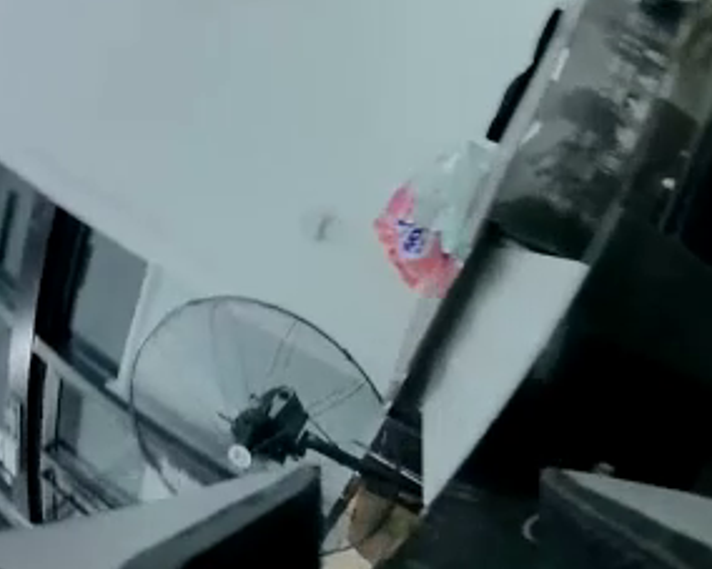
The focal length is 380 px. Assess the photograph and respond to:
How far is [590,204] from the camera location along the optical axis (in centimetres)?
26.2

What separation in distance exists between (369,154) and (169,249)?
0.770 metres

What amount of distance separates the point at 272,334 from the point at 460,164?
37.94 inches

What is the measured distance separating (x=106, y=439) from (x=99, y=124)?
1725 mm

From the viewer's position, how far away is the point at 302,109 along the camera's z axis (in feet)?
3.714

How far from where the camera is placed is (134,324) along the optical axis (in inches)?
72.86

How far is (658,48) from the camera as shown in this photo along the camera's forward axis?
0.236 meters

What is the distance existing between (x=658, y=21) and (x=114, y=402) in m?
2.452

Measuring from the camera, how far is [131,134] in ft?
4.196

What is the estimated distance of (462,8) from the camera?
986 millimetres

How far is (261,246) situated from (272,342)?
0.341m

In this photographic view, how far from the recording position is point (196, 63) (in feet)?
3.905

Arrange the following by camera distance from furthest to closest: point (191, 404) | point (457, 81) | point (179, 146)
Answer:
1. point (191, 404)
2. point (179, 146)
3. point (457, 81)

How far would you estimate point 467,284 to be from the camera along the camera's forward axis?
32.0 centimetres

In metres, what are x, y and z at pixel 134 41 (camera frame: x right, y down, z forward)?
(-0.874, -0.911, 1.235)

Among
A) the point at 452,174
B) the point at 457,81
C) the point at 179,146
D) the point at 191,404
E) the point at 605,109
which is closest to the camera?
the point at 605,109

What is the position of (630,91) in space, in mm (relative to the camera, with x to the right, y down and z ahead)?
(226, -168, 247)

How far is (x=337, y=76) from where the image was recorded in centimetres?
109.6

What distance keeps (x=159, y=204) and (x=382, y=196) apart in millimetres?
794

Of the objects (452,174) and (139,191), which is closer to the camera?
(452,174)

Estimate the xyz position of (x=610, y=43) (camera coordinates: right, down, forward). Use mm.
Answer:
(213, -215, 250)

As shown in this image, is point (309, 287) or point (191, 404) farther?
point (191, 404)
